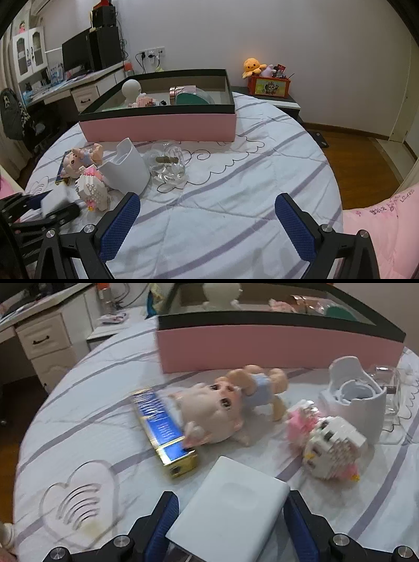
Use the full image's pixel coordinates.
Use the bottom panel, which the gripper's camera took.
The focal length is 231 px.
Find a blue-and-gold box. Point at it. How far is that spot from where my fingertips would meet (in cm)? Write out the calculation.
Where the fingertips would meet: at (228, 496), depth ≈ 13.1 cm
Blue-and-gold box: at (163, 433), depth ≈ 13.7 cm
Ahead = object depth - fingertip depth = 13.7 - 13.1 = 0.6 cm
Right of the fingertips ≈ -3.9 cm
Down from the fingertips ≈ -3.7 cm
Total distance = √(ahead² + right² + down²) = √(0.6² + (-3.9)² + (-3.7)²) = 5.4 cm
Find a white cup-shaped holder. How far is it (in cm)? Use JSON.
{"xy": [357, 400], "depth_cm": 12.2}
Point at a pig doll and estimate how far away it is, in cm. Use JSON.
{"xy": [222, 411], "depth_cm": 13.2}
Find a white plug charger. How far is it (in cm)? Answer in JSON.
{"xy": [230, 523], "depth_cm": 9.0}
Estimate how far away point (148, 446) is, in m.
0.143
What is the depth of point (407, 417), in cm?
17.2
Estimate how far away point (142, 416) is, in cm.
14.7
